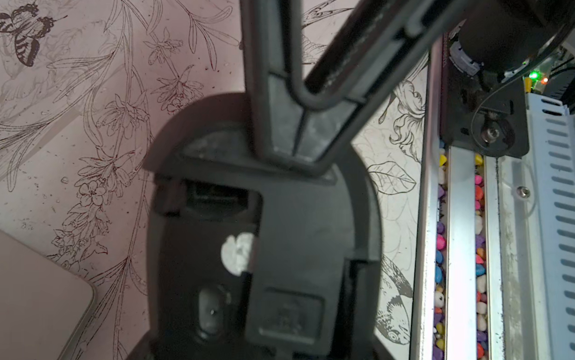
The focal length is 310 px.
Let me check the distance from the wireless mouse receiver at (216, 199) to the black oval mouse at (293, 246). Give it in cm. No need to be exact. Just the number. 2
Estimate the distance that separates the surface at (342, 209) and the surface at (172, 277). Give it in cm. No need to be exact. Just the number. 4
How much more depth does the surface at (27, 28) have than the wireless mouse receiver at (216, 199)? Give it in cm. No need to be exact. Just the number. 22
